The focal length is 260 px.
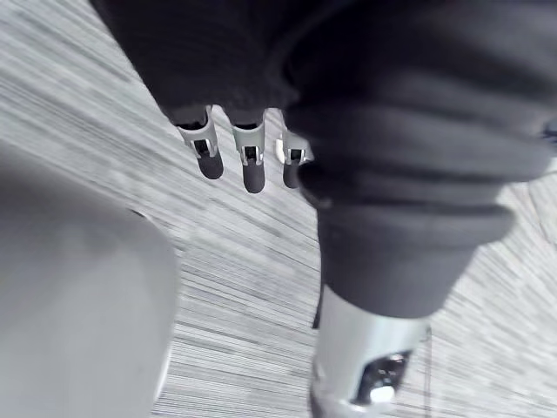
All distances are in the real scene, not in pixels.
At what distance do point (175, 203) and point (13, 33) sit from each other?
407 mm

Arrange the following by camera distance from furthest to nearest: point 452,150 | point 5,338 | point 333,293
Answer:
point 5,338, point 333,293, point 452,150

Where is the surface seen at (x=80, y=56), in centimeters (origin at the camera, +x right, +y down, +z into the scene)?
(-40.0, -31.7, 51.3)

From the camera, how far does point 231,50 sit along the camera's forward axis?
6.9 cm

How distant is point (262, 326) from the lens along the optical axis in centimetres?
69.2

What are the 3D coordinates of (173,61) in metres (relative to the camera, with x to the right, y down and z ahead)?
(-0.033, -0.046, 0.078)

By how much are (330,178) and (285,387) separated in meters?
0.80

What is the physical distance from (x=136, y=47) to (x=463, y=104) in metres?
0.09

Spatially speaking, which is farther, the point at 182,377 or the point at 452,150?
the point at 182,377

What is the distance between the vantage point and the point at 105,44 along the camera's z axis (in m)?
0.54

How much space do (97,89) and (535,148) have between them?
0.68 metres

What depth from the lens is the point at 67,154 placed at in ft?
1.62

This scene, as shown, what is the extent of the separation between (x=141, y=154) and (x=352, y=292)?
0.60 meters

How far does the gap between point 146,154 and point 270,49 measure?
587mm

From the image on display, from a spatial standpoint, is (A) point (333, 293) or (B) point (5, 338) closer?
(A) point (333, 293)

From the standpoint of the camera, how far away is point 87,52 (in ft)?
1.70

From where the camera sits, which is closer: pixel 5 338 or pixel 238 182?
pixel 5 338

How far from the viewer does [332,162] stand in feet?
0.23

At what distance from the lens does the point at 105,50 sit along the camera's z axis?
535 millimetres

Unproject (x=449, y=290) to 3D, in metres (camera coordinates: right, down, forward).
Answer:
(0.053, 0.023, 0.087)

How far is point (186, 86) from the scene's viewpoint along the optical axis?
8.7 cm

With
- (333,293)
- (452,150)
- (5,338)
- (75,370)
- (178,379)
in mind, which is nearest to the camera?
(452,150)

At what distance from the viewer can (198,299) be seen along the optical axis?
61.1 cm
